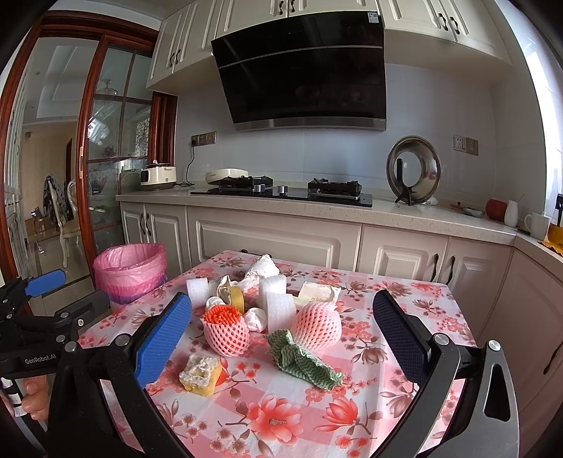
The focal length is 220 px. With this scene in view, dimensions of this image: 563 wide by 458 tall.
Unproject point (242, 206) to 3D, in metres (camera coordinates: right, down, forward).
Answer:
(-0.148, -0.096, 0.766)

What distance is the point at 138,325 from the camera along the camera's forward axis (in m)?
0.365

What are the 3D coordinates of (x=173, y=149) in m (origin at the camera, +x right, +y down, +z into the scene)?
(-0.955, -0.727, 1.618)

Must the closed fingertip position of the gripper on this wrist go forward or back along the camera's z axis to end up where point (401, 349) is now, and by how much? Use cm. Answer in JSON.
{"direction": "back", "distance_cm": 5.3}

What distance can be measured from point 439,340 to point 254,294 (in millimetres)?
508

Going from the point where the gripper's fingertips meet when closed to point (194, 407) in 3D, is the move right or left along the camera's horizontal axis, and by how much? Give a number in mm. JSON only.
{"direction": "left", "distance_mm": 130}

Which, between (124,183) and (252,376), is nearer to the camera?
(252,376)

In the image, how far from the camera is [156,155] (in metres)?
1.552

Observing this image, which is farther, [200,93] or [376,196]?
[200,93]

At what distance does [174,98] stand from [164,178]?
814 mm

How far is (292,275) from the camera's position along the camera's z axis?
64.3cm

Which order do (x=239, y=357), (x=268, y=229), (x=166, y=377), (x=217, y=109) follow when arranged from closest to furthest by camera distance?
1. (x=166, y=377)
2. (x=239, y=357)
3. (x=268, y=229)
4. (x=217, y=109)

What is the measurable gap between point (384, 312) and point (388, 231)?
0.584m

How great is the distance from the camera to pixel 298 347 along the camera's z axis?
0.262 m

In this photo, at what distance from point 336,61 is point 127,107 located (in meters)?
1.568

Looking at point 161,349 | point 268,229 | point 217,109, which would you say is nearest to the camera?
point 161,349

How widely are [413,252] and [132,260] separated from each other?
0.945 metres

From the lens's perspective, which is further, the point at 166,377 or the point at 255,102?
the point at 255,102

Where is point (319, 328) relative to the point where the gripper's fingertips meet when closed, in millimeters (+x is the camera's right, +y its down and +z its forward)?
(59, 121, 204)

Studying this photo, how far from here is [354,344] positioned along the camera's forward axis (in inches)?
14.15

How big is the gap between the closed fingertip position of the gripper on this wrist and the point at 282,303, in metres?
0.277

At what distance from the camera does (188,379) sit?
0.794 ft

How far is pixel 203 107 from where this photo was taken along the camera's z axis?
4.643 ft

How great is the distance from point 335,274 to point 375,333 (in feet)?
0.931

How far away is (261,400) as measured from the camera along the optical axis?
24.6cm

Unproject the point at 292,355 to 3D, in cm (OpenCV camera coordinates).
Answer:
(1.4, 18.3, 28.9)

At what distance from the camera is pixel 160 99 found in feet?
4.633
